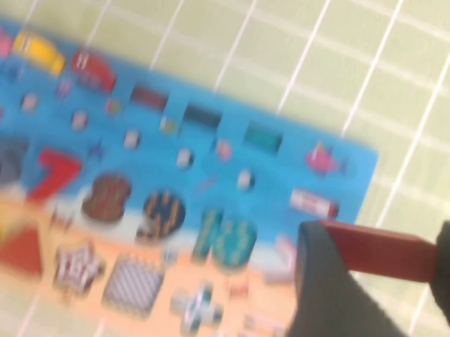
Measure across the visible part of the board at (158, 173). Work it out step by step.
Actual size ≈ 17.6 cm
Endpoints: (106, 319), (191, 84)
Apparent size = √((191 − 106)² + (319 − 84)²) = 250 px
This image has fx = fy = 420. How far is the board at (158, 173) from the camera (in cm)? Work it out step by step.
Distance from the camera = focal length × actual size / apparent size = 420 × 17.6 / 250 = 29.6 cm
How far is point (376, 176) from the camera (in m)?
0.303
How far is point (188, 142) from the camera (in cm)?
30.5
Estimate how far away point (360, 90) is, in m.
0.309
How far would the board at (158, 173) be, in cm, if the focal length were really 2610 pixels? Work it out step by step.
Distance from the camera = focal length × actual size / apparent size = 2610 × 17.6 / 250 = 183.7 cm
